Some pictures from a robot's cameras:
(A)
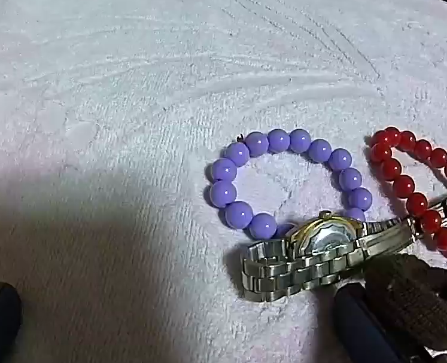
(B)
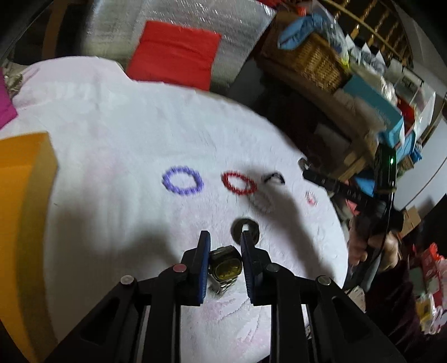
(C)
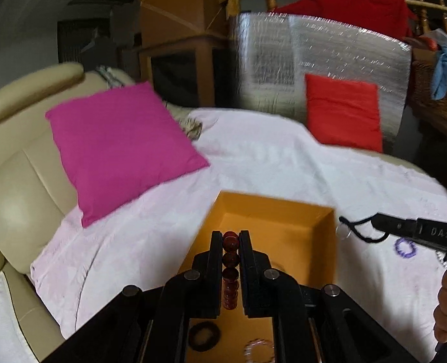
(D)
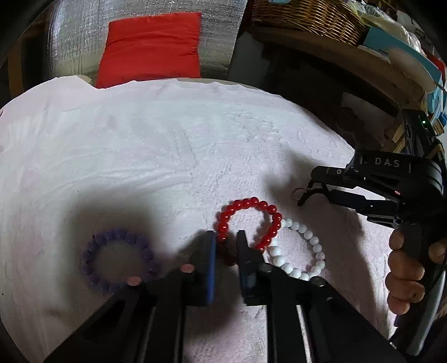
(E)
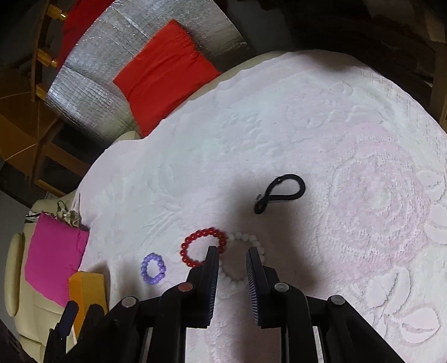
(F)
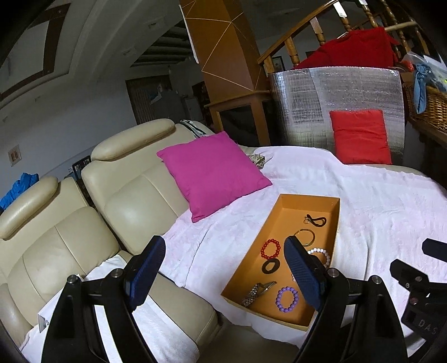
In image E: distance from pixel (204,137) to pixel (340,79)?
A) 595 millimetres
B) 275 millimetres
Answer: B
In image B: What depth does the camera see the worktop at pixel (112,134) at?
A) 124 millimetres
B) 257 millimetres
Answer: B
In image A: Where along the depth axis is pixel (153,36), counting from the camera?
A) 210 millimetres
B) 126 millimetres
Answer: A
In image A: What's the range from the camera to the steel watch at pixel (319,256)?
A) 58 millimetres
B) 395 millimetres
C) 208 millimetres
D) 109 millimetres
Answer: D
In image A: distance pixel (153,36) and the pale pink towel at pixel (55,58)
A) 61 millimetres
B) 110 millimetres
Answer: A
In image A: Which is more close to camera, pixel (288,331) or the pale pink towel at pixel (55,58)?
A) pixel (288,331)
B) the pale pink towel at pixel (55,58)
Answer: A
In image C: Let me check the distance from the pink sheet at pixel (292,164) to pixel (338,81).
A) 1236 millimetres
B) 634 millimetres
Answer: B
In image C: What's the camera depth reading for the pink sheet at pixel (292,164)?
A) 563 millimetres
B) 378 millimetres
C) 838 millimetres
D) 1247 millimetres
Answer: A
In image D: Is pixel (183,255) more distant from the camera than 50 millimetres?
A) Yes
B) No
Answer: A
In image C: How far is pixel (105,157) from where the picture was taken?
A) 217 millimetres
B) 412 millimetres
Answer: B
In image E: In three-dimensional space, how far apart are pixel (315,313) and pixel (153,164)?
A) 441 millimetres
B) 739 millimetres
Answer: A
